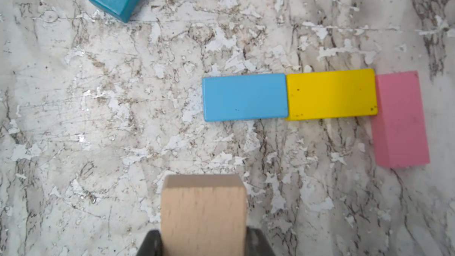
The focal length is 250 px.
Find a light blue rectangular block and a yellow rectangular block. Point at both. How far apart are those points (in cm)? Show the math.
Light blue rectangular block: pixel (237, 97), depth ≈ 17.4 cm
Yellow rectangular block: pixel (330, 93), depth ≈ 17.4 cm
Difference across the image ≈ 6.3 cm
Depth difference = 17.4 − 17.4 = 0.0 cm
Total distance = √(difference across the image² + depth difference²) = √(6.3² + 0.0²) = 6.3 cm
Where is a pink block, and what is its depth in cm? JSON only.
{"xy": [398, 121], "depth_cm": 17.4}
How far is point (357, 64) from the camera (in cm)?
19.1
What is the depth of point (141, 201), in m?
0.184
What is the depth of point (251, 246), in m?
0.086
